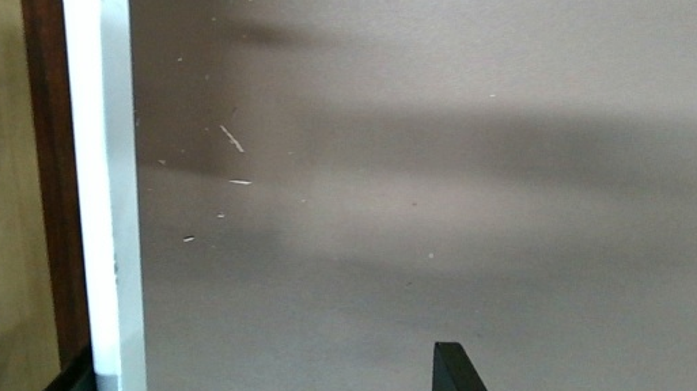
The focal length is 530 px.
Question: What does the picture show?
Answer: A dull grey-brown surface with small bits of debris on it, beside a white strip and a wooden edge on the left, with dark gripper tips at the bottom.

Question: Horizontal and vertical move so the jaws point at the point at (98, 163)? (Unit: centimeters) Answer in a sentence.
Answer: It needs 3.6cm left and 6.5cm up.

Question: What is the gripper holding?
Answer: Nothing that can be seen.

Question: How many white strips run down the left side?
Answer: There is one white strip.

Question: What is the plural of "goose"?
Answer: Geese

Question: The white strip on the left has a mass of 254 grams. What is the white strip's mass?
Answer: The white strip's mass is 254 grams.

